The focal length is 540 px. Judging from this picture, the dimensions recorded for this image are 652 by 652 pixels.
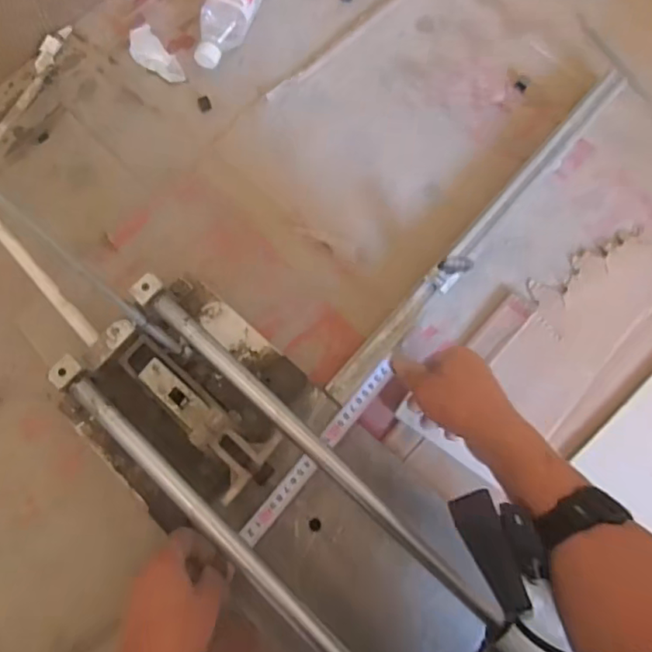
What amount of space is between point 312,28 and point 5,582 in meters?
0.73

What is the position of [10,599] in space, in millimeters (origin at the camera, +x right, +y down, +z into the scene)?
(-302, 251, 530)

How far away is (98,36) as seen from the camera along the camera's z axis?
657mm

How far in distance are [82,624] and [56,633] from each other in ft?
0.08

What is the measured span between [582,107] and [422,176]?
210 mm

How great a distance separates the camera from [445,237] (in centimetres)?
63.8

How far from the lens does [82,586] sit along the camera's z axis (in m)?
0.54

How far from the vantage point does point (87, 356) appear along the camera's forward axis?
504 millimetres

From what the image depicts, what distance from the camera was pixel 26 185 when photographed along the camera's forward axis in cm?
59.9

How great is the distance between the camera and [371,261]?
0.64 meters

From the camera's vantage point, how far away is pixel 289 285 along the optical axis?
638 mm

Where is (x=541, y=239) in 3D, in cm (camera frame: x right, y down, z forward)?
(24.5, -10.9, 66.1)

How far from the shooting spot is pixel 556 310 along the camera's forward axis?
650mm

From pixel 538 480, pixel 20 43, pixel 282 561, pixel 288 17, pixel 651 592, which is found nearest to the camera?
pixel 651 592

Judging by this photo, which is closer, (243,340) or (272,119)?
(243,340)

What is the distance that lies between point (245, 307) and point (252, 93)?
0.924ft

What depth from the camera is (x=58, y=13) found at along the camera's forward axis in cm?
62.5

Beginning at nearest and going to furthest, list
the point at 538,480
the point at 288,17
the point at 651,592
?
the point at 651,592, the point at 538,480, the point at 288,17

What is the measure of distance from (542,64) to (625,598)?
0.61 metres

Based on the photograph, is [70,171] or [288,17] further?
[288,17]

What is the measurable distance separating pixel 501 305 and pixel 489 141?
8.08 inches

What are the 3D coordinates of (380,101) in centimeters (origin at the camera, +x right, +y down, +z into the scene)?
(6.8, -29.3, 67.2)
